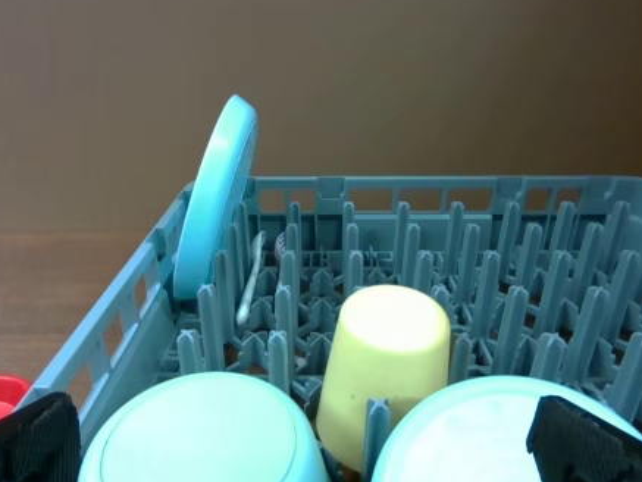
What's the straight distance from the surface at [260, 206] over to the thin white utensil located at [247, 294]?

Around 150 millimeters

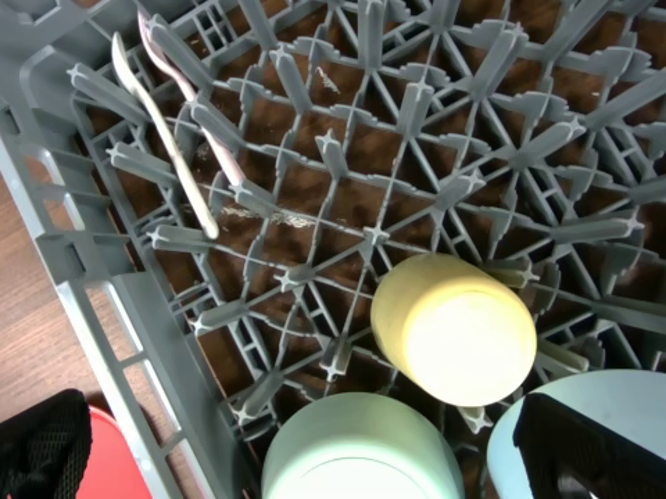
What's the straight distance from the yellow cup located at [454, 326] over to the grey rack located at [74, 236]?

Around 218 millimeters

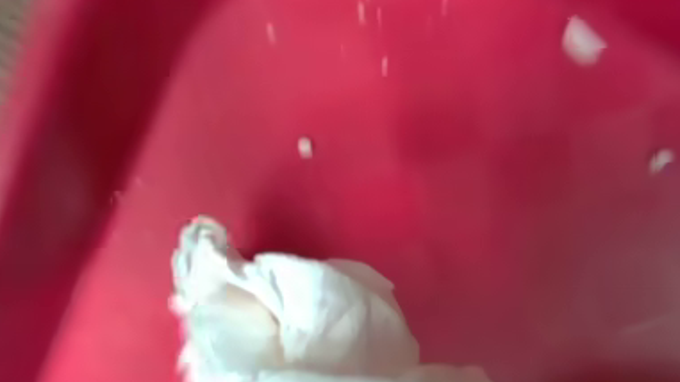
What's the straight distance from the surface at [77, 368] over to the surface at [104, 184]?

Around 37 millimeters

